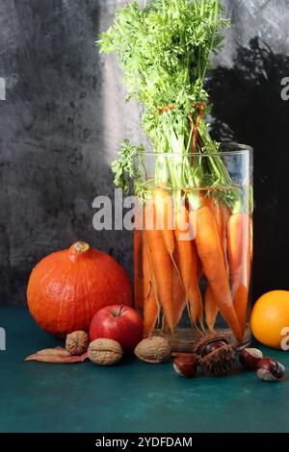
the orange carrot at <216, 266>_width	0.03 m
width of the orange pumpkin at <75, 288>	0.13 m
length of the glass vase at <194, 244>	0.24 m
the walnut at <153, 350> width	0.03 m
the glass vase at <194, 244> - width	0.15 m
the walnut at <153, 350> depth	1.47 m
